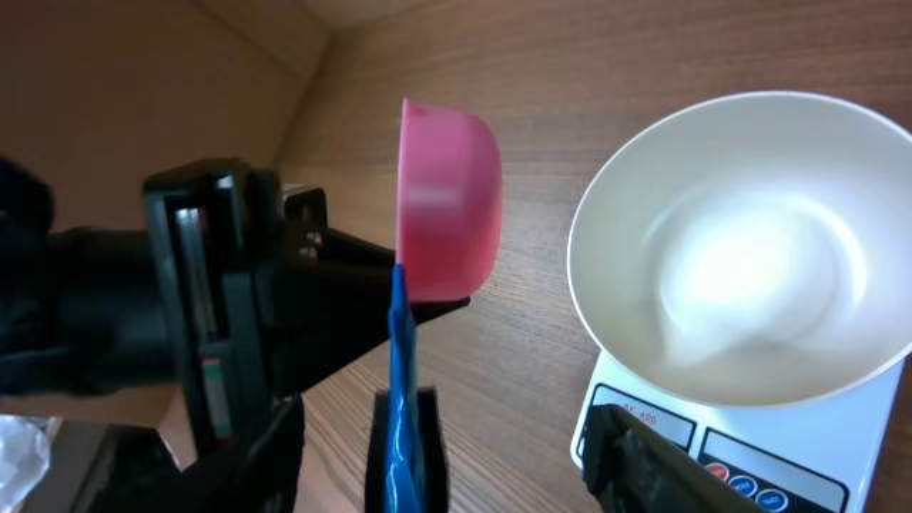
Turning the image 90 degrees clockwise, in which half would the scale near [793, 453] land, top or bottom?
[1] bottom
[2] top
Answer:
1
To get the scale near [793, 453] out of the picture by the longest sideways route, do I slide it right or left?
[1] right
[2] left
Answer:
2
